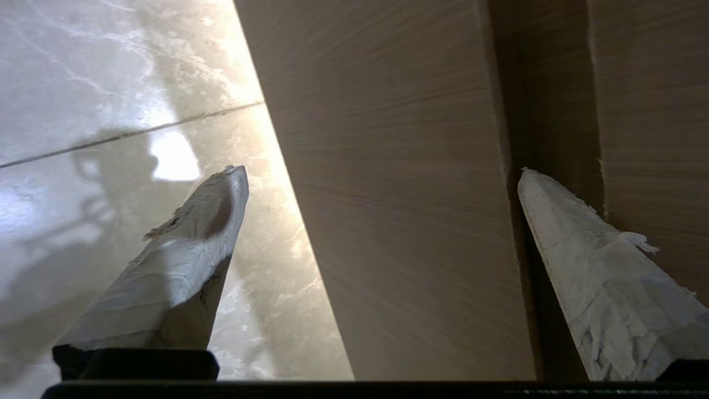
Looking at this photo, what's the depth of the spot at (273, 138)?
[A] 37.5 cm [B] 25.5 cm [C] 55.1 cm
C
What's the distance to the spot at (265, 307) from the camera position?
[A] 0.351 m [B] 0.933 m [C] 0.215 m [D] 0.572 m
D
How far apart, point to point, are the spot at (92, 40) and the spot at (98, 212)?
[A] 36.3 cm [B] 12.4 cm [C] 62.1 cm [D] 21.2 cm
D
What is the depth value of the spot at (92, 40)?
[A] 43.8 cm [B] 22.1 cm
A
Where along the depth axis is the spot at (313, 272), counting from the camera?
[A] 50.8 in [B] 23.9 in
B
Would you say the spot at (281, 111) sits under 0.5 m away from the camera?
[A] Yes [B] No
A
